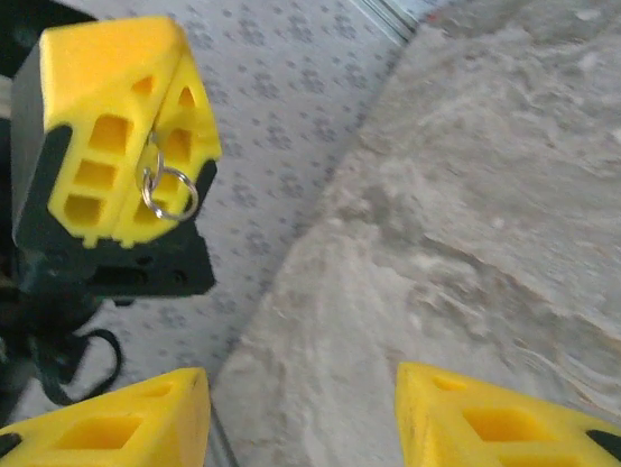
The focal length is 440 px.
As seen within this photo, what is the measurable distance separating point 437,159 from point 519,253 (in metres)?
0.183

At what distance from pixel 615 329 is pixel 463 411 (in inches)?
10.39

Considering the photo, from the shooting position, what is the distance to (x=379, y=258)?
0.508 m

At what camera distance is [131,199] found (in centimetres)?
12.6

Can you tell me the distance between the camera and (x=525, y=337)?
321mm

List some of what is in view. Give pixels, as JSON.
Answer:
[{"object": "small silvery key ring", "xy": [167, 192]}]

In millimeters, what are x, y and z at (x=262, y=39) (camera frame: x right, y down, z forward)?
(-79, -319, 709)

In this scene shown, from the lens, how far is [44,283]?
130 mm

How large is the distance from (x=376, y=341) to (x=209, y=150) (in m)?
0.353

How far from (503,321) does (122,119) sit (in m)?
0.316

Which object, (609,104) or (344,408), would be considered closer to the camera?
(609,104)

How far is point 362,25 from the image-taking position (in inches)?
30.59

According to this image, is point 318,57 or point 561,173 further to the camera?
point 318,57

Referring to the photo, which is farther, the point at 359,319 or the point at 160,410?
the point at 359,319

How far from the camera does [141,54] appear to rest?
10.8cm

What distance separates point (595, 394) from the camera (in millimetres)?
267

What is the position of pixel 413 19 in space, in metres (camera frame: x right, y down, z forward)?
(0.184, -0.384, 0.776)

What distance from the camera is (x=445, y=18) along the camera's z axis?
0.679m
